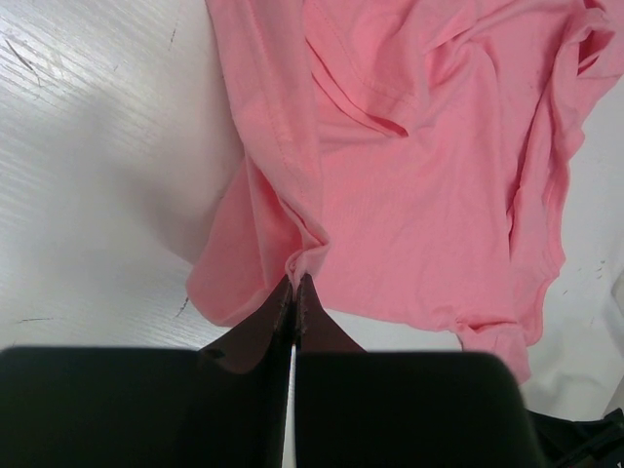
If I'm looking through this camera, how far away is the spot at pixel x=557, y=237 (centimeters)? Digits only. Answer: 41.0
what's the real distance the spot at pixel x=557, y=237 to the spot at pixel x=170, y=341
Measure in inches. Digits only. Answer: 15.7
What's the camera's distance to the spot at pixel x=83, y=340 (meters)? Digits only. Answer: 0.211
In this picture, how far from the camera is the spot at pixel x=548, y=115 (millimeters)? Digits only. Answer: 356
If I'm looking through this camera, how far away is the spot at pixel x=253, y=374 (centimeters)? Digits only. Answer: 4.3
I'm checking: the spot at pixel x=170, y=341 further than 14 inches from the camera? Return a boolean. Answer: false
